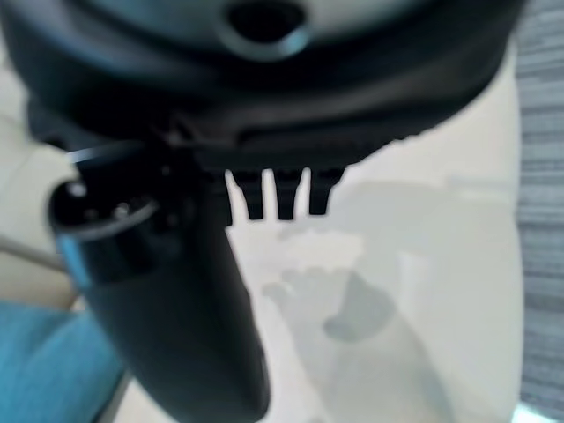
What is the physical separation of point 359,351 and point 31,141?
59.6 centimetres

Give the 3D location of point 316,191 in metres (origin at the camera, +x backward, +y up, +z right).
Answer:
(-0.120, 0.013, 0.016)

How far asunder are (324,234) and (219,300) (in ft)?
0.752

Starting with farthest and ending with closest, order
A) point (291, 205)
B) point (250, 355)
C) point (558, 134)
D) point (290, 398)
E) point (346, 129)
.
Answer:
point (558, 134)
point (290, 398)
point (291, 205)
point (250, 355)
point (346, 129)

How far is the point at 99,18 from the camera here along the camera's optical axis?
0.042 metres

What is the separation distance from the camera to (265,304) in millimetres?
298

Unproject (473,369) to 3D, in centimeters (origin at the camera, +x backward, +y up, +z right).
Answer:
(-20.2, -11.3, 14.6)

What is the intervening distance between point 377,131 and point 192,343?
7.7cm

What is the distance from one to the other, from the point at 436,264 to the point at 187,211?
0.789 feet

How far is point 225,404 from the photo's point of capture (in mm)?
98

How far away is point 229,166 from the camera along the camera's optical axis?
74mm

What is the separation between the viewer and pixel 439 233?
24.9cm

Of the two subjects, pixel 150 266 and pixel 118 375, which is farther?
pixel 118 375

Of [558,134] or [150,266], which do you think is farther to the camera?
[558,134]

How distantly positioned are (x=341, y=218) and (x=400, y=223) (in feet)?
0.200

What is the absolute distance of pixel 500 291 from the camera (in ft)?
0.757

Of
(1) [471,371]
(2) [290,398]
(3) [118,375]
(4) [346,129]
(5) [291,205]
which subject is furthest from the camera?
(3) [118,375]

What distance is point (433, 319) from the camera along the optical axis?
0.222m

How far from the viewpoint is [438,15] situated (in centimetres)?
4.5

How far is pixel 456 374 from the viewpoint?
0.203m

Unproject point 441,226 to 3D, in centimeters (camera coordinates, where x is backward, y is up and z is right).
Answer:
(-25.1, -0.4, 15.0)

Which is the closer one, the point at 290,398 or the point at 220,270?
the point at 220,270

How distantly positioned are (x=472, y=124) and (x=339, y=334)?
0.264 meters
